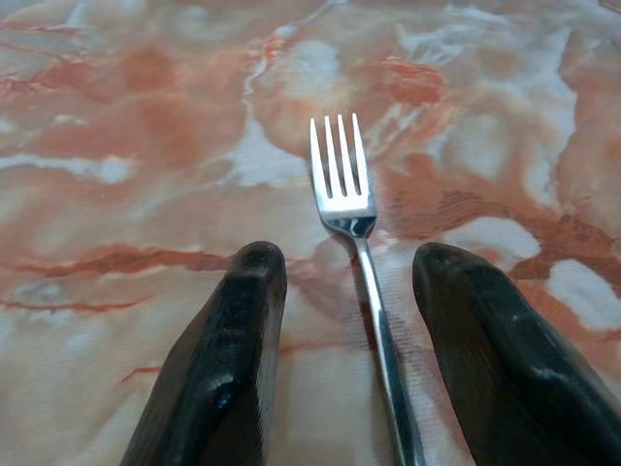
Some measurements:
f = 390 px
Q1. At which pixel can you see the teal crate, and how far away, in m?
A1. I can't see the teal crate here.

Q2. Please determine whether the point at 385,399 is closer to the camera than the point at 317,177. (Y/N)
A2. Y

